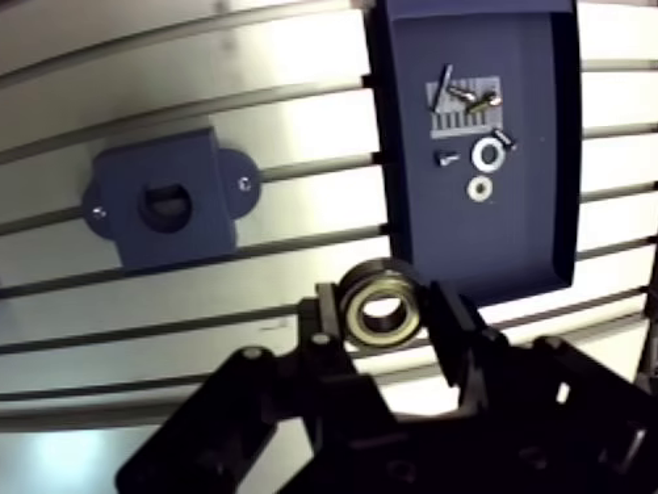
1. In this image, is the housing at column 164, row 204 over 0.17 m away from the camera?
yep
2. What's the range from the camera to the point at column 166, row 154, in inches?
10.9 in
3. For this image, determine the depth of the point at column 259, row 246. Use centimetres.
34.0 cm
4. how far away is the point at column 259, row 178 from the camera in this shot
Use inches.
12.0 in
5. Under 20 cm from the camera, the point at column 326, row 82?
nope
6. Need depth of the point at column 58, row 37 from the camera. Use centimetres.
25.7 cm
